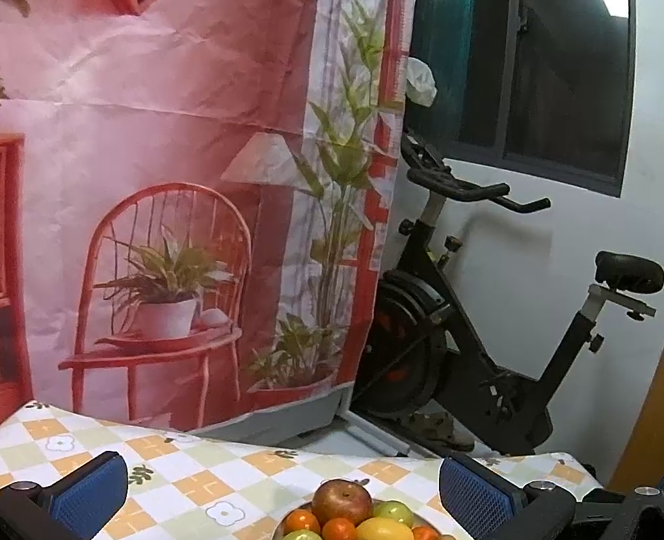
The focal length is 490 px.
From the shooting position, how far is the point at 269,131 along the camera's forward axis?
108.7cm

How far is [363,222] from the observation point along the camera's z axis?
4.624 feet

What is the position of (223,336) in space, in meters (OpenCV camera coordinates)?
(-0.258, 0.157, 1.133)

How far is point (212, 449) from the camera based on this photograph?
61.1 centimetres

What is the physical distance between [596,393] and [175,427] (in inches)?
51.43

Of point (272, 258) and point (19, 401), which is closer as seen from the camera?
point (19, 401)

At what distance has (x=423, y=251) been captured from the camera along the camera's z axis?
1526 millimetres

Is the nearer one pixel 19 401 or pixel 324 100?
pixel 19 401

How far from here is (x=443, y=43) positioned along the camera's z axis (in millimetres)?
1946

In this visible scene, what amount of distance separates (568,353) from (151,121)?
116.8 centimetres

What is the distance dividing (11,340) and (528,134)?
1.724m

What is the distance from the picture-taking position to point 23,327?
750 millimetres

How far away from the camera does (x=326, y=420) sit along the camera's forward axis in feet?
5.149

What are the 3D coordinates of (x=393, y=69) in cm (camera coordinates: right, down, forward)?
(19.0, -59.6, 135.1)

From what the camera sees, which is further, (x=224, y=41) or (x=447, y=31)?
(x=447, y=31)

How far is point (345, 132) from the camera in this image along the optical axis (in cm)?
127.5

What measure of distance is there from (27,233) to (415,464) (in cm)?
74.3

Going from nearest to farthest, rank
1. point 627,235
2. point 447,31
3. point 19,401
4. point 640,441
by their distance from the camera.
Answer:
point 19,401 < point 640,441 < point 627,235 < point 447,31

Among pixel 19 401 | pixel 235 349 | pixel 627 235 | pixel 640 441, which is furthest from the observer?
pixel 627 235

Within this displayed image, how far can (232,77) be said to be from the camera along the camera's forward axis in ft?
3.187

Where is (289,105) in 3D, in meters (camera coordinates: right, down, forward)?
(-0.094, -0.391, 1.108)

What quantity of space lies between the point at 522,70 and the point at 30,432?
6.141ft

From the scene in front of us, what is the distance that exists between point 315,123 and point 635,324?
1.138 m
